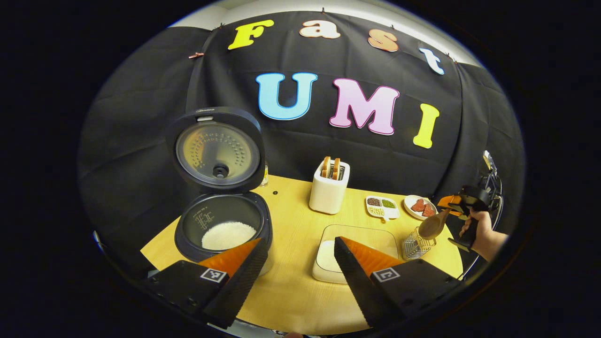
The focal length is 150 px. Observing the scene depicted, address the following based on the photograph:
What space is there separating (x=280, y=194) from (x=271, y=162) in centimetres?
27.0

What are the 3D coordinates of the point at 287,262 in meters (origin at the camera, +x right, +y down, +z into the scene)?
(-0.035, 0.286, 0.345)

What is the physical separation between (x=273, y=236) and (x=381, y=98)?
86.1cm

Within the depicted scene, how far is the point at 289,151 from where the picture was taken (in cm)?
82.0

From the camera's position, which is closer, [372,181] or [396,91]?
[396,91]

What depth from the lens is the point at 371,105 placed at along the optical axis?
0.642m

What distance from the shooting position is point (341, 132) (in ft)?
2.409

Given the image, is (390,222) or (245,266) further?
(390,222)

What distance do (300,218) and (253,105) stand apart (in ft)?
2.304

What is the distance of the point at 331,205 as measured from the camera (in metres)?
0.539

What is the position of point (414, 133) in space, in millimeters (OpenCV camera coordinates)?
(659, -254, 648)

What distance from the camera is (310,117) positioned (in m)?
0.729

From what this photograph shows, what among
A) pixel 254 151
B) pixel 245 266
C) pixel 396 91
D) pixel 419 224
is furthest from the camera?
pixel 396 91

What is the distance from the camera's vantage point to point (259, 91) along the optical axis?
70.2cm

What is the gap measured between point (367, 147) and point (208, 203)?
771 millimetres

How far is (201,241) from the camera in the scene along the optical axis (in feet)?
0.986

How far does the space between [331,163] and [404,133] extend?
0.501 m

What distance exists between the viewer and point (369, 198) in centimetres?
65.5

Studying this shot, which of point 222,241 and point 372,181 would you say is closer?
point 222,241

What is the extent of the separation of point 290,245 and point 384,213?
16.44 inches

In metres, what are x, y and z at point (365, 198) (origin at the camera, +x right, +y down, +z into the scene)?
(0.312, 0.142, 0.652)

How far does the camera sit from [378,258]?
8.5 centimetres

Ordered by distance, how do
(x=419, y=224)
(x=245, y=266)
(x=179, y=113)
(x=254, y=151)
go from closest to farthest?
(x=245, y=266)
(x=254, y=151)
(x=419, y=224)
(x=179, y=113)
